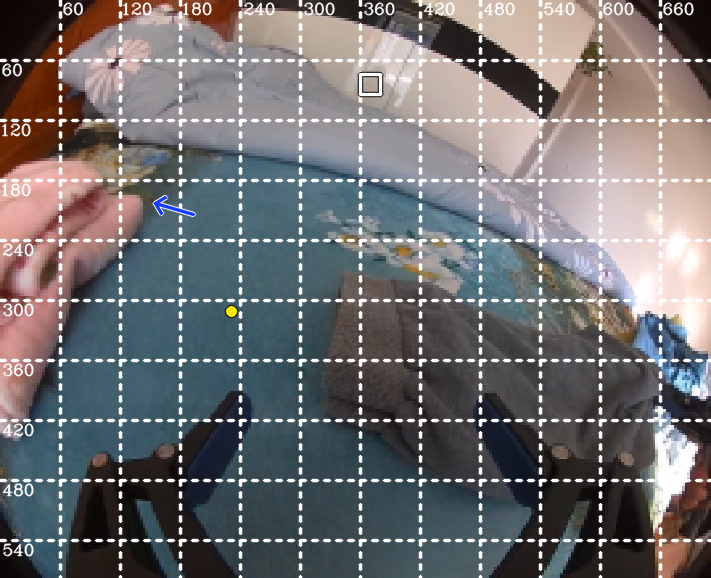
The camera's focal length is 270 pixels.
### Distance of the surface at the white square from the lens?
~1164 millimetres

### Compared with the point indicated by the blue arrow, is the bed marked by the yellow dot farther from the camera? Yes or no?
no

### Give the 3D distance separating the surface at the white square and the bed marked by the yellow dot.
~1652 millimetres

